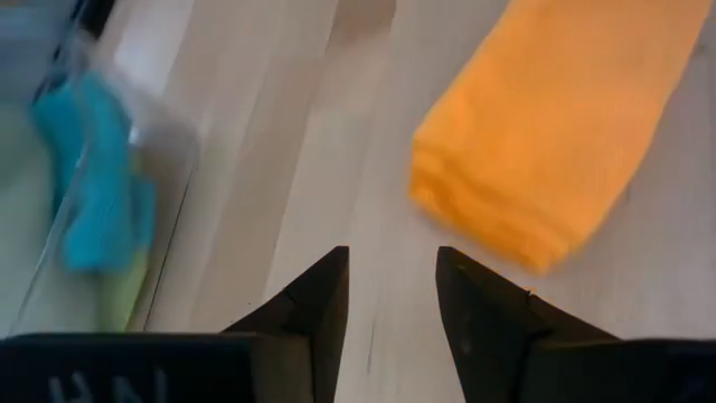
- remaining fingertip advance to the orange cloth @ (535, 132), in inches? Tell me briefly.
- 3.4 inches more.
- how to center the jaws on the orange cloth? left or right, up or down, how much
[inches] Answer in a sentence.
- Slide 3.0 inches to the right and 1.1 inches up.
